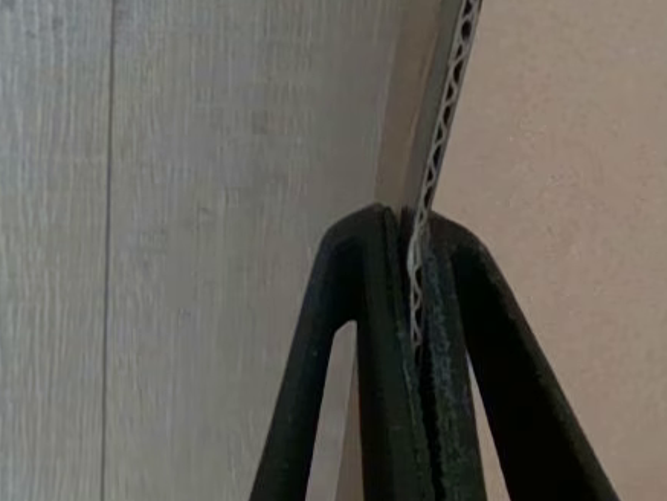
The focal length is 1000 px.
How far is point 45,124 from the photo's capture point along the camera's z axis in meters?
0.402

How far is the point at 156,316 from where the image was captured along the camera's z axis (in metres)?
0.432

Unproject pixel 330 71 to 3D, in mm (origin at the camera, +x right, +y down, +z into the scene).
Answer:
(-1, -73, 411)

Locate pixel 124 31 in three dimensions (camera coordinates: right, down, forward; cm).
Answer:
(-8.4, -8.7, 39.9)

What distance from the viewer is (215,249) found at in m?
0.427

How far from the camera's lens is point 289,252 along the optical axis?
0.430m

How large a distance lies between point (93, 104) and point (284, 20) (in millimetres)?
84

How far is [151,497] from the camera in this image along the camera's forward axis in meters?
0.451

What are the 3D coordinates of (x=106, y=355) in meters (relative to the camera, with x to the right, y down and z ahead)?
(-0.100, 0.046, 0.432)

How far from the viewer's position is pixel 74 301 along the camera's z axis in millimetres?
424

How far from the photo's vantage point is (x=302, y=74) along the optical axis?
0.411 m

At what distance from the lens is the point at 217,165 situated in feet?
1.369

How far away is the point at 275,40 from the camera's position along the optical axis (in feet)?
1.336
